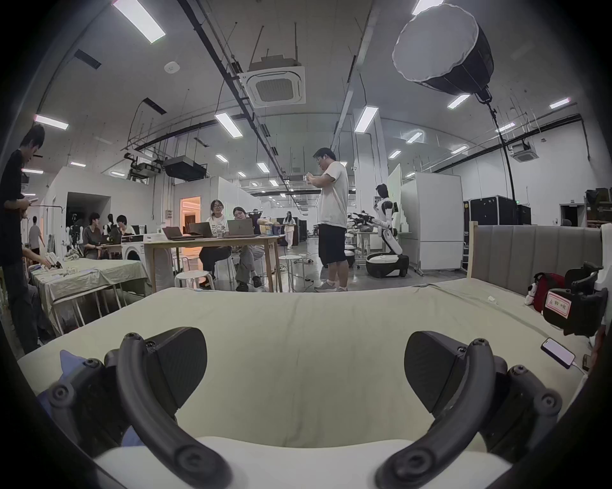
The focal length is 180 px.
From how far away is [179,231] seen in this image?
1958 mm

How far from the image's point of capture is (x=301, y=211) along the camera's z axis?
848.0 cm

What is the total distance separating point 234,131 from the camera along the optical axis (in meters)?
3.773

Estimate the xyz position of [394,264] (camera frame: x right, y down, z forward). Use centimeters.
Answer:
(137.1, 31.2, 262.6)

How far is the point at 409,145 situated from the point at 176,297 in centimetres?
854.7

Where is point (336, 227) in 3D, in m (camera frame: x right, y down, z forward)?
(0.314, -0.179, 1.886)

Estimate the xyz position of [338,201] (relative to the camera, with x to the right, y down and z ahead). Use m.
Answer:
(0.328, -0.451, 1.856)

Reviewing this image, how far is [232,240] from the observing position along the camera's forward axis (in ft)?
5.362

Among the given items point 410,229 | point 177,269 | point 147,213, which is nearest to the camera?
point 177,269

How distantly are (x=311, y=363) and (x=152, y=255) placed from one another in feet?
7.706

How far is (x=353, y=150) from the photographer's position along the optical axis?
19.344ft

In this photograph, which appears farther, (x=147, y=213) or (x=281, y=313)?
(x=147, y=213)

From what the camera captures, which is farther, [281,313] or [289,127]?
[289,127]

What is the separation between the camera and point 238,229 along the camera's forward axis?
2015 millimetres

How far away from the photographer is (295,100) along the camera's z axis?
265.8 cm

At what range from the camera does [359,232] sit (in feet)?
12.388

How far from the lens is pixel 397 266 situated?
262.8cm

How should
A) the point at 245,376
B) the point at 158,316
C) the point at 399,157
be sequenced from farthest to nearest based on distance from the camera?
1. the point at 399,157
2. the point at 158,316
3. the point at 245,376

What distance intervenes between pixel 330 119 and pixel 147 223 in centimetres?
789.8

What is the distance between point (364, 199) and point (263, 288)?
4.531 meters

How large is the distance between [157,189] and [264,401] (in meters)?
8.136

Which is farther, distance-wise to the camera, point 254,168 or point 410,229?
point 254,168

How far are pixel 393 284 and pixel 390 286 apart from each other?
0.296 ft
